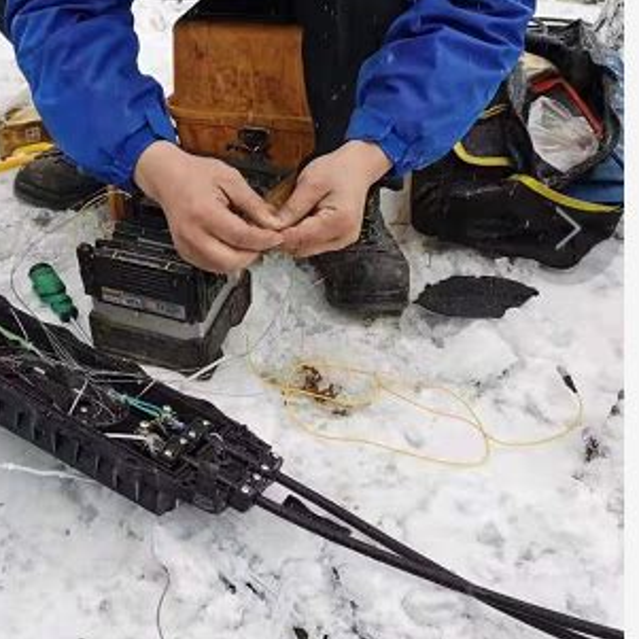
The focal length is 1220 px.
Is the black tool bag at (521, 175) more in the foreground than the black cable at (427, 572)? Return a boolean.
false
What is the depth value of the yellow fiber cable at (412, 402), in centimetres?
The camera is 136.9 cm from the yellow fiber cable at (412, 402).
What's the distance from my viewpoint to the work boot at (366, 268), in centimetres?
It's about 149.6 cm away.
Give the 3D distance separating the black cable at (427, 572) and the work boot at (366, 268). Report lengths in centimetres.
Looks like 44.9 cm.
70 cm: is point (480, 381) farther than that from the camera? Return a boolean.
true
